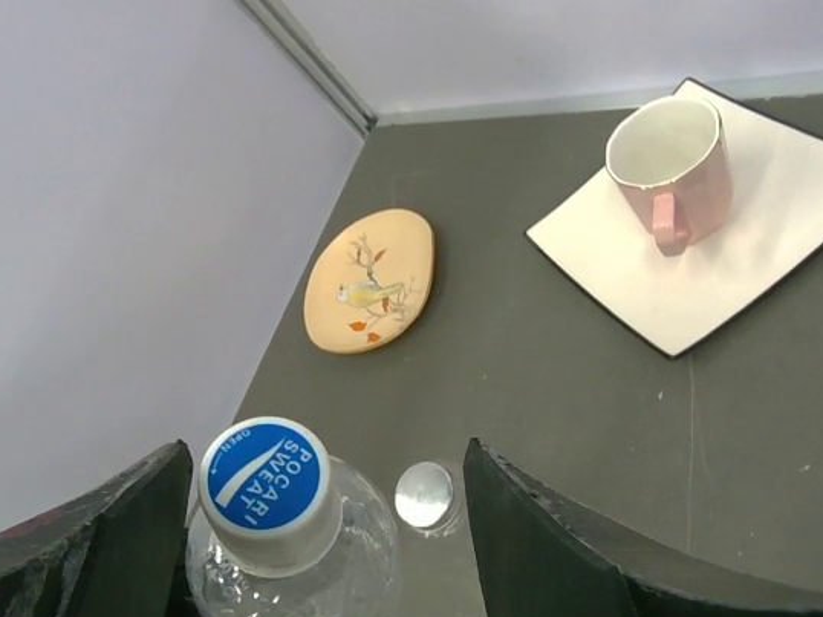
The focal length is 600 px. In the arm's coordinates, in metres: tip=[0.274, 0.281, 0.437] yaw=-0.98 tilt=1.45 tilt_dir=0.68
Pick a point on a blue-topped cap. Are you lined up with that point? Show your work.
Blue-topped cap: at (262, 476)
Going straight down, the gripper lands at: (327, 453)
Gap right in the image ≈ 0.001 m
Gap up in the image ≈ -0.013 m
Image right, in the arm's axes = (cos(yaw), sin(yaw)) = (cos(-0.98), sin(-0.98)) = (0.557, -0.830)
Image up, in the arm's axes = (-sin(yaw), cos(yaw)) = (0.830, 0.557)
Move = gap right × image right + gap up × image up = 0.001 × (0.557, -0.830) + (-0.013) × (0.830, 0.557) = (-0.010, -0.008) m
Target = tip + move = (0.274, 0.281) + (-0.010, -0.008) = (0.264, 0.273) m
Distance to move = √((-0.010)² + (-0.008)²) = 0.013 m
Lined up (within 0.02 m)? 0.013 < 0.02, so yes
